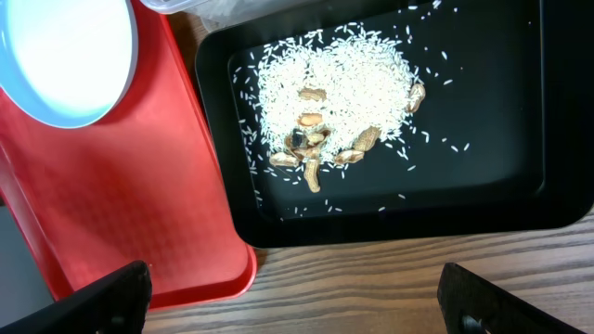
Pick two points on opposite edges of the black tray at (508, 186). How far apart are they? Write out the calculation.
True span ≈ 27.5 cm
Opposite edges: (210, 130), (584, 104)
Apparent span = √((584 − 210)² + (130 − 104)²) = 375 px
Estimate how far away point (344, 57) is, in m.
0.250
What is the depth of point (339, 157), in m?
0.269
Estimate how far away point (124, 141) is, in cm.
32.4
